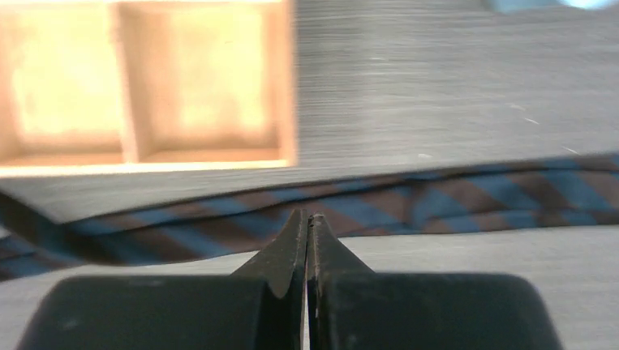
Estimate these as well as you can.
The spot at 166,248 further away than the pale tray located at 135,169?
Yes.
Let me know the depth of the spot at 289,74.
237 mm.
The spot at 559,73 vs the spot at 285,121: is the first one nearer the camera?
No.
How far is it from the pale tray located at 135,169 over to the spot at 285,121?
112 mm.
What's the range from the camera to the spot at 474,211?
311 mm.
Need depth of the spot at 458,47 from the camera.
278 mm.
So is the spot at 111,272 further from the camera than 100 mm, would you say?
Yes.
